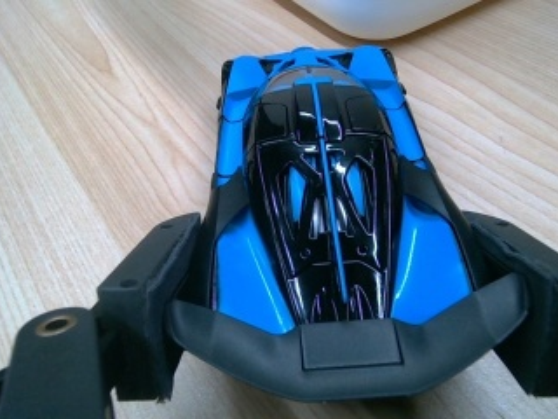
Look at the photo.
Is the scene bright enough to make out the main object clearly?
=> Yes, the scene is well lit and the main object is clearly visible.
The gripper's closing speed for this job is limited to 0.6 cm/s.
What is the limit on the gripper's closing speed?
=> The gripper's closing speed is limited to 0.6 cm/s.
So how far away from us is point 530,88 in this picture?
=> 166 mm
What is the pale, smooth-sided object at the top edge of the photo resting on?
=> A light wood-grain surface
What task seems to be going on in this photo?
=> Gripping a toy car
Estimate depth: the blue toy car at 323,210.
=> 80 mm
